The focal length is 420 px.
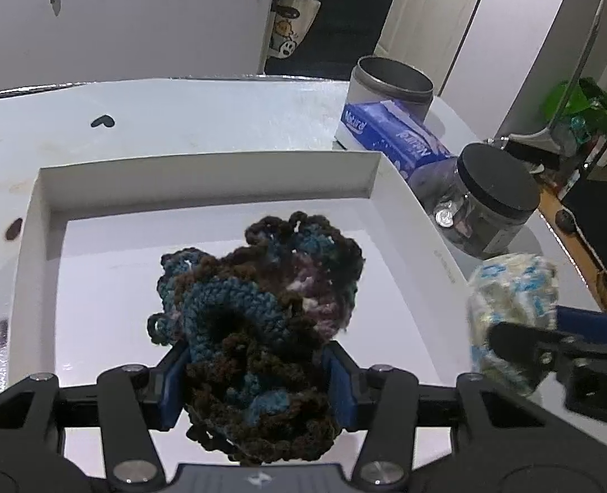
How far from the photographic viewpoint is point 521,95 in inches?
59.03

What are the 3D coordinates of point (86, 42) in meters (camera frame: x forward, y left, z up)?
(0.916, 0.568, 0.558)

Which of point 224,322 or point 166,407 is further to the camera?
point 224,322

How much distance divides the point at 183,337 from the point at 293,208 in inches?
10.67

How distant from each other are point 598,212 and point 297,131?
4.641 feet

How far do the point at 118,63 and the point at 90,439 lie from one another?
1.076 m

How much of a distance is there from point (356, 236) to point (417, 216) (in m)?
0.060

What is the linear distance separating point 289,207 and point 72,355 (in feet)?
0.760

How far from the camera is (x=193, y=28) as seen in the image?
1.013 m

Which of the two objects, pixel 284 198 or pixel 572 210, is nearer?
pixel 284 198

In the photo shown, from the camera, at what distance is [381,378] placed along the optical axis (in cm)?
10.3

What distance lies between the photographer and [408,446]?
6.9 centimetres

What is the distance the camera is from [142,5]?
0.902 meters

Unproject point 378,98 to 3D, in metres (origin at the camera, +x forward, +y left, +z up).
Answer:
(0.501, -0.098, 0.187)

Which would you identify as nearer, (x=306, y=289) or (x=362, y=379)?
(x=362, y=379)

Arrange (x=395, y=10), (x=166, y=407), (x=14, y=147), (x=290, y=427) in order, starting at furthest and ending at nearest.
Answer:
(x=395, y=10)
(x=14, y=147)
(x=290, y=427)
(x=166, y=407)

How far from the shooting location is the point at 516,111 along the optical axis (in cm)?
156.2

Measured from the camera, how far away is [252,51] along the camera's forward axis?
113.7 centimetres

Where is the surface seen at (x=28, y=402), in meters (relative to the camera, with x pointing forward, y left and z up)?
(0.076, 0.063, -0.037)

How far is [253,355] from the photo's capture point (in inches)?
4.76

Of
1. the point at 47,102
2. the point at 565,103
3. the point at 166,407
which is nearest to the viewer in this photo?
the point at 166,407

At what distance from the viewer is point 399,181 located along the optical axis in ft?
1.262

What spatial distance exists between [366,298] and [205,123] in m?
0.271
